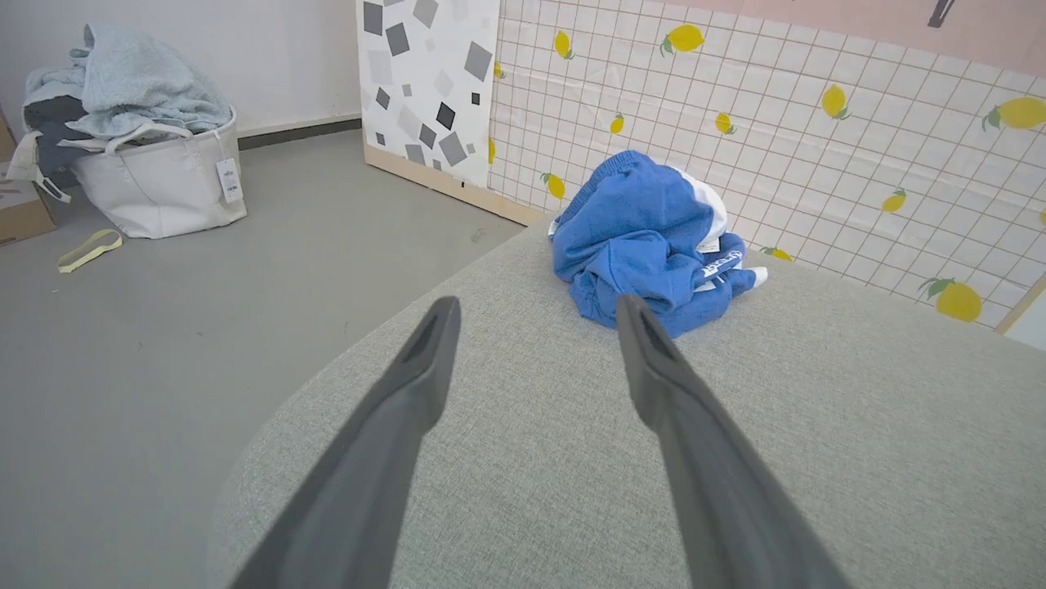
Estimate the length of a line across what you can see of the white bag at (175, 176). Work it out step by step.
Real span ~ 37.2 cm
Edges: (86, 195), (239, 164)
Apparent span = sqrt((239 - 86)**2 + (195 - 164)**2) = 156 px
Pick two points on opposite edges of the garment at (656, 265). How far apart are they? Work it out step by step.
Real span ~ 15.2 cm
Edges: (594, 171), (697, 327)
Apparent span = sqrt((697 - 594)**2 + (327 - 171)**2) = 187 px
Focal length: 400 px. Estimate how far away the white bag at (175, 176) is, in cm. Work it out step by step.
Depth = focal length * real span / apparent span = 400 * 37.2 / 156 = 95.4 cm
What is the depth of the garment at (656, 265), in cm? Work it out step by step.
Depth = focal length * real span / apparent span = 400 * 15.2 / 187 = 32.5 cm
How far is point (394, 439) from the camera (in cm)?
7.1
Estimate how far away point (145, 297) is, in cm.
84.7
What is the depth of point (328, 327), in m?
0.83
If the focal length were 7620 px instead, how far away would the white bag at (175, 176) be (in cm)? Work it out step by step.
Depth = focal length * real span / apparent span = 7620 * 37.2 / 156 = 1817.1 cm
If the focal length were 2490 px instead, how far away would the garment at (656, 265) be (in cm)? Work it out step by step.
Depth = focal length * real span / apparent span = 2490 * 15.2 / 187 = 202.4 cm
